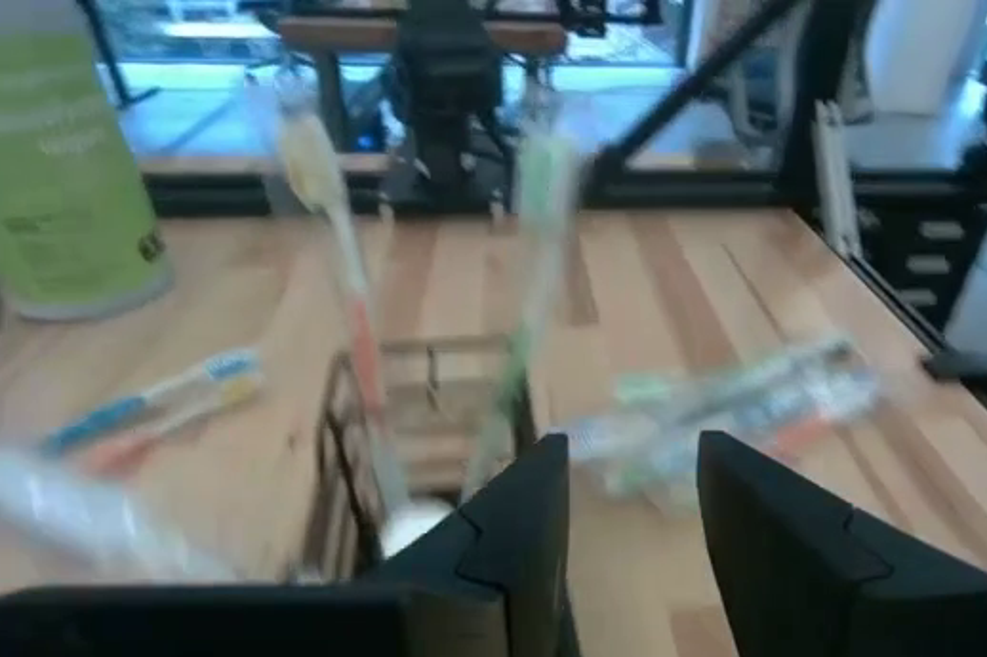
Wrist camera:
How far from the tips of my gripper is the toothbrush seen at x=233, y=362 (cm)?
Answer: 35.7 cm
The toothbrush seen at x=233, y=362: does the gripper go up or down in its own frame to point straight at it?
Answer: down
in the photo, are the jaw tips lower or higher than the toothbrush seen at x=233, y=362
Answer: lower
